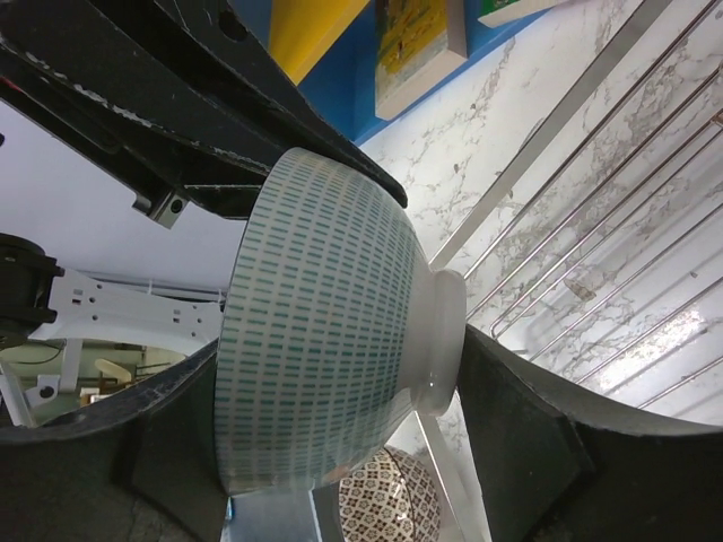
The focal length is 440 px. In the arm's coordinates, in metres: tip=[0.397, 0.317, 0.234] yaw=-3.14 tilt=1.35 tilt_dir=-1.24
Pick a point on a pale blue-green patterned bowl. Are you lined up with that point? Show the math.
Pale blue-green patterned bowl: pixel (342, 333)
Where the gripper would land if lowered straight down: (648, 365)
Gap right in the image ~ 0.033 m, after correcting for the viewing angle (in raw pixels, the point is left of the landing spot)
Gap up in the image ~ -0.007 m, after correcting for the viewing angle (in raw pixels, the point is above the landing spot)
Image right, in the arm's axes = (cos(yaw), sin(yaw)) = (cos(-3.14), sin(-3.14)) = (-1.000, -0.002)
Image up, in the arm's axes = (-sin(yaw), cos(yaw)) = (0.002, -1.000)
Move = gap right * image right + gap up * image up = 0.033 * (-1.000, -0.002) + (-0.007) * (0.002, -1.000) = (-0.033, 0.007) m
New position = tip + move = (0.397, 0.317) + (-0.033, 0.007) = (0.364, 0.324) m
Distance to move = sqrt((-0.033)**2 + 0.007**2) = 0.034 m
Lined up (within 0.02 m)? 0.034 >= 0.02, so no
